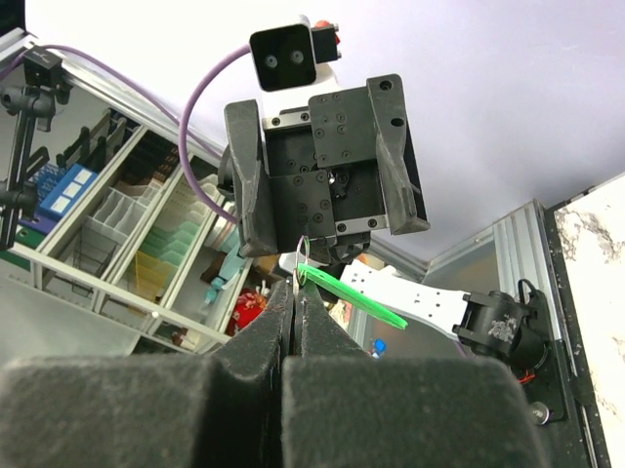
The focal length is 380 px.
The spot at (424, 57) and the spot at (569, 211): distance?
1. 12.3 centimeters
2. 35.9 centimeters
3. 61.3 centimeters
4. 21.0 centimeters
2
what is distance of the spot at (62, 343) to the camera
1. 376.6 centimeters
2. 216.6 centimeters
2
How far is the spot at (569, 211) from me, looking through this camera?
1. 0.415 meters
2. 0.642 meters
2
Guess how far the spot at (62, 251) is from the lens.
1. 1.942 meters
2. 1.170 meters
1
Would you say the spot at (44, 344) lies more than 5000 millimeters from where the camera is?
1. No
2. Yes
1
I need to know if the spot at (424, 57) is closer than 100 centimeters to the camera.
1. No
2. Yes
2
